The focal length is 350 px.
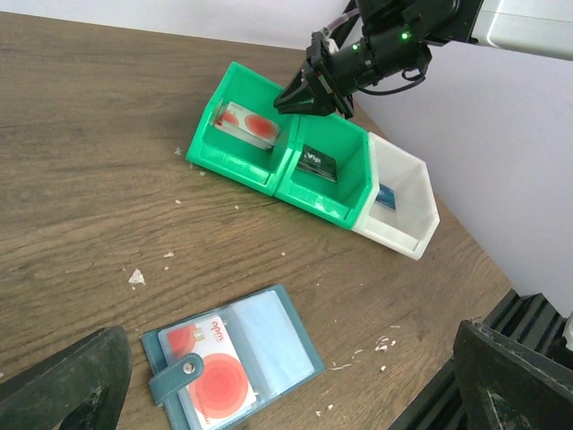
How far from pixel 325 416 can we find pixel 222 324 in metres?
0.138

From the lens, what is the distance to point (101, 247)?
0.346 meters

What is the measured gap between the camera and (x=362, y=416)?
366mm

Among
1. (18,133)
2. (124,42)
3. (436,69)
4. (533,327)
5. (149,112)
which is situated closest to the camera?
(18,133)

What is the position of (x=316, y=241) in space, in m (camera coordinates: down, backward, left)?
(0.032, -0.489, -0.037)

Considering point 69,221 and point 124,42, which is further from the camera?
point 124,42

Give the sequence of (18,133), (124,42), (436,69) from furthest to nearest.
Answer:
(436,69)
(124,42)
(18,133)

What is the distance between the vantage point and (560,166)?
0.615 m

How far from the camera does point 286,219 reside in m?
0.489

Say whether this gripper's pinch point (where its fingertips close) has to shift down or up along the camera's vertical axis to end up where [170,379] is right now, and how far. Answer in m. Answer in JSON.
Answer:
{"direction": "down", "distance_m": 0.097}

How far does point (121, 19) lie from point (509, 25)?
0.567m

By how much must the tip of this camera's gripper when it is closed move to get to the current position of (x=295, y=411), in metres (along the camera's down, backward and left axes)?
(0.153, -0.243, -0.005)

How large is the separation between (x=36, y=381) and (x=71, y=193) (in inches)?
14.11

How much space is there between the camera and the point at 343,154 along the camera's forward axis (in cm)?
60.2

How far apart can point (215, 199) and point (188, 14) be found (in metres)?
0.402

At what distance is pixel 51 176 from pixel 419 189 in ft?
1.682

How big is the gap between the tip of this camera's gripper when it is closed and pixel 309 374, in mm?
287

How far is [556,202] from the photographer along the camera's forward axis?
2.065 feet

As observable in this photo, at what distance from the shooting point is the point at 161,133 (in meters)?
0.478

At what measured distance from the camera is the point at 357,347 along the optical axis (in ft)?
1.363

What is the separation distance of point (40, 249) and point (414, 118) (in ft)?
2.430

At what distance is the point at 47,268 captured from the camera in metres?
0.312

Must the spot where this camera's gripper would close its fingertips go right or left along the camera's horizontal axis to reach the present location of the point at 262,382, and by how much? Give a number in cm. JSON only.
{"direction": "left", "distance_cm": 2.6}

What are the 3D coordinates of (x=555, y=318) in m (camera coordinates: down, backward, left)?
(0.190, -0.656, -0.503)

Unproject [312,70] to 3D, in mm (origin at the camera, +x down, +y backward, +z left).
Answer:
(-183, -434, -28)

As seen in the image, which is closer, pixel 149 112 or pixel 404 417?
pixel 404 417
